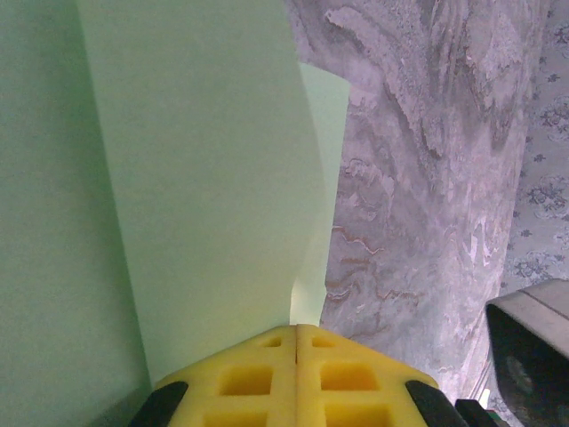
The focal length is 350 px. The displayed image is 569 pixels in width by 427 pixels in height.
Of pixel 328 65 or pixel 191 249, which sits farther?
pixel 328 65

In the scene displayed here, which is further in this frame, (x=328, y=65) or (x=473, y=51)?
(x=473, y=51)

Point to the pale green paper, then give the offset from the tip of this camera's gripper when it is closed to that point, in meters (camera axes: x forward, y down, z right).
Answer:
(204,178), offset (-0.027, -0.042, -0.017)

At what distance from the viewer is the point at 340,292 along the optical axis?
0.397 feet

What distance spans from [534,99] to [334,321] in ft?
1.84

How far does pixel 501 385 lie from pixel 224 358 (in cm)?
9.3

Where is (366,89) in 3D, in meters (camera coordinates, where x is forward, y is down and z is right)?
(0.113, -0.041, 0.025)

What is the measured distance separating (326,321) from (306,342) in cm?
3.9

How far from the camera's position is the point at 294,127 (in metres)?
0.08

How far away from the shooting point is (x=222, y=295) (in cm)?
7.4

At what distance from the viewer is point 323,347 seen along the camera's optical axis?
0.251 feet

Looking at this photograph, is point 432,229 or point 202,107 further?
point 432,229

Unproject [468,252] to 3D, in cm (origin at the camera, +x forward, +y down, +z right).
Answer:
(27.6, 3.0, 14.3)

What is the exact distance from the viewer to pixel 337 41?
9.7 centimetres

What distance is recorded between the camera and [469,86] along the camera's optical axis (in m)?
0.21

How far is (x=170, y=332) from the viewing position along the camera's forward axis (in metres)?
0.07

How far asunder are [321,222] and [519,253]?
56.1 centimetres

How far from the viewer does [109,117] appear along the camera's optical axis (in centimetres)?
5.2
